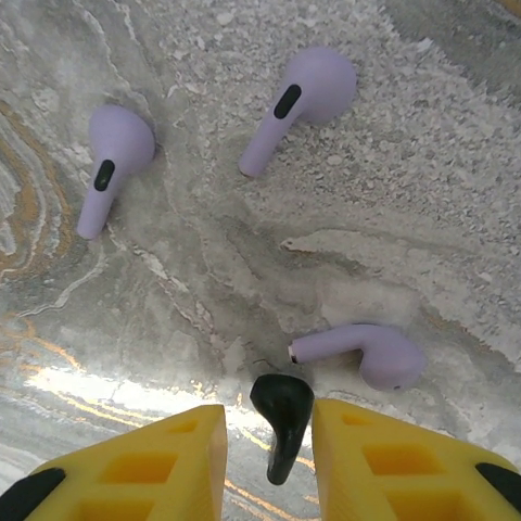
What planar move lines the claw up with the lilac earbud at (317,91), no forward motion?
A) 1.0cm right / 6.6cm down B) 1.0cm right / 6.6cm up

B

How far ahead of the fingertips is the lilac earbud at (317,91), measured along the gripper's pointing direction?
A) 0.7cm B) 5.6cm C) 1.4cm D) 2.8cm

D

